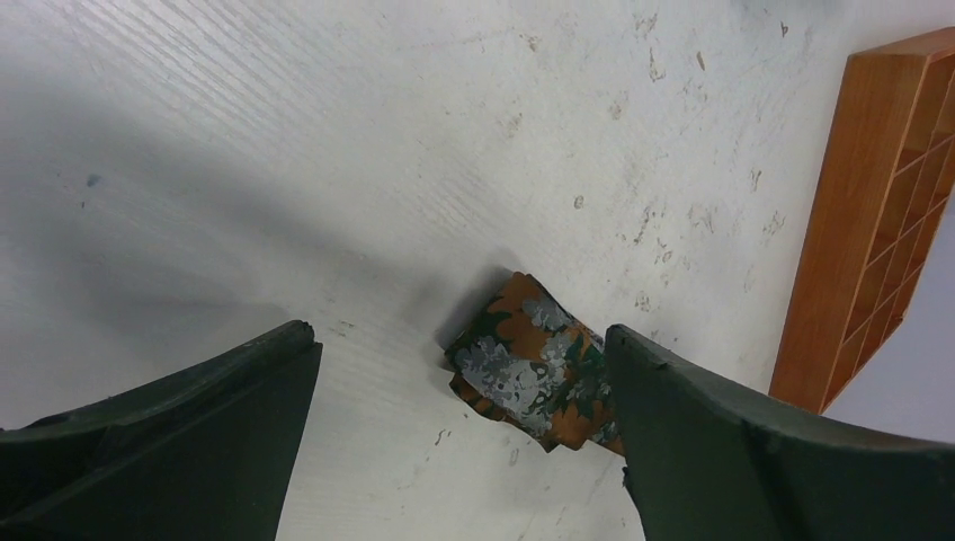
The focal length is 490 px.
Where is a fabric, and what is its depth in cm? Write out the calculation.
Position in the image: (525, 357)
Edge pixels: (514, 424), (595, 333)
Size in pixels = √((595 - 514)² + (424 - 333)²) = 122 px
Physical size ≈ 5.1 cm
Depth = focal length · physical size / size in pixels = 490 · 5.1 / 122 = 20.5 cm
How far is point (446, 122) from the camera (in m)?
0.179
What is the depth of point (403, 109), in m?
0.168
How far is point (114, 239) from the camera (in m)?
0.129
